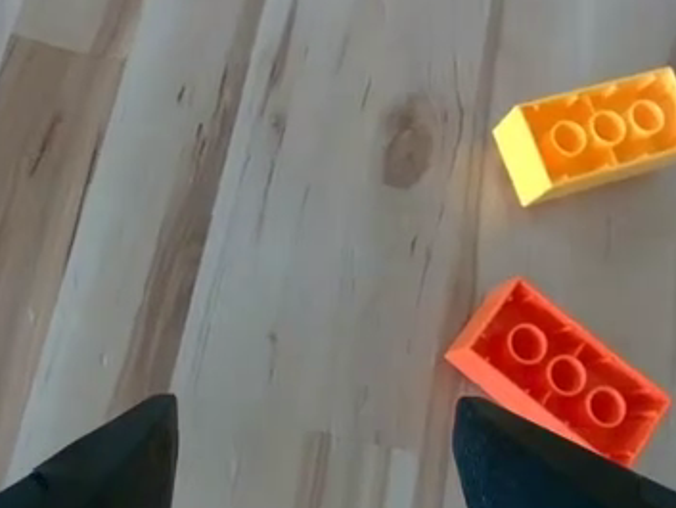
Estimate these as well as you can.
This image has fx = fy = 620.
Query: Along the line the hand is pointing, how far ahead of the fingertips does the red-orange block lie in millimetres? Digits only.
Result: 90
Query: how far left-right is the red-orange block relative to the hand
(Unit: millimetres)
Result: 74 to the right
